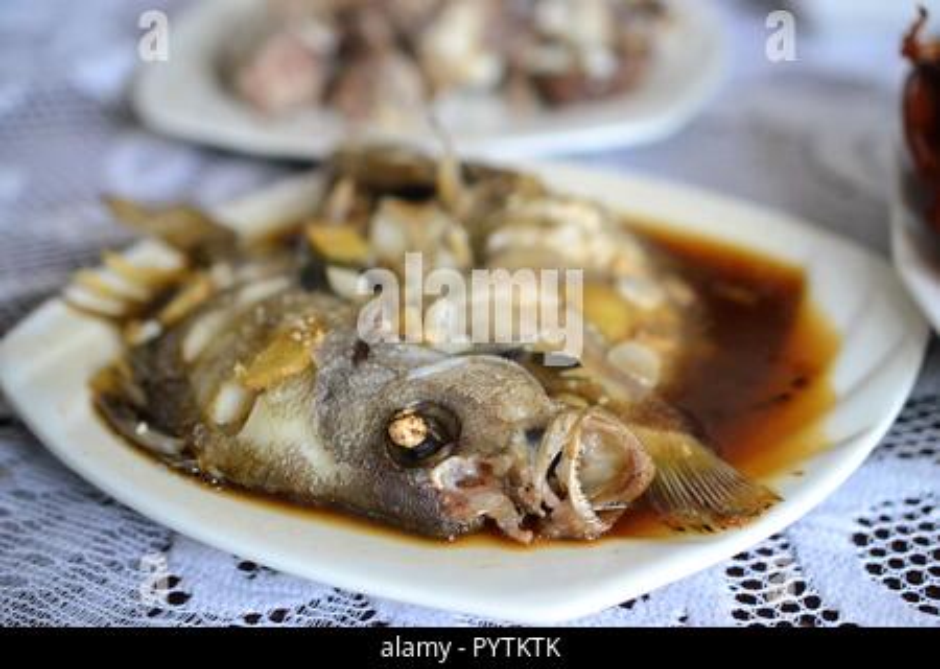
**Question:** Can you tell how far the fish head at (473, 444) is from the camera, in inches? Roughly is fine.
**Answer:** 20

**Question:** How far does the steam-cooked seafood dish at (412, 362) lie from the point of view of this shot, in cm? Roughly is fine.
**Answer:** 53

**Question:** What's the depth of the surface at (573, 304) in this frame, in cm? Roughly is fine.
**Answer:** 58

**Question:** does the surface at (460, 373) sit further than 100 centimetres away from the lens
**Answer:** Nope.

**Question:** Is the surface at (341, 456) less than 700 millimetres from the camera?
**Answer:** Yep.

